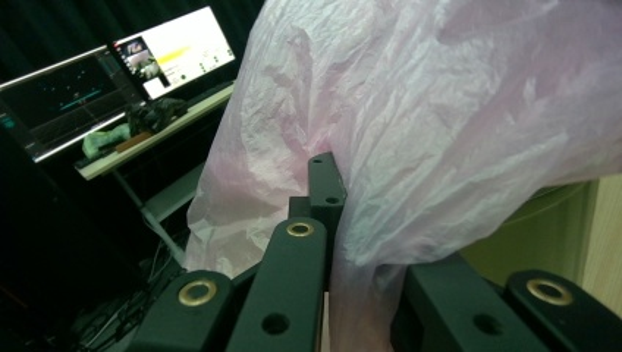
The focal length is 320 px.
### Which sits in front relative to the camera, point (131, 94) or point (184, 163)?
point (131, 94)

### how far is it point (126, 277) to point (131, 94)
approximately 3.1 ft

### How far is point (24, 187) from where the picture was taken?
approximately 4.1 ft

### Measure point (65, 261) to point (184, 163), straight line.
approximately 2.6 ft

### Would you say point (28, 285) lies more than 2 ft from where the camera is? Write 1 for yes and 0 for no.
1

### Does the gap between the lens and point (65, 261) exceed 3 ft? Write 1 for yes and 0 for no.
1

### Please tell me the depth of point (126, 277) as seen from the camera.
approximately 5.0 ft

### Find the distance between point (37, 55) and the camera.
approximately 5.2 ft

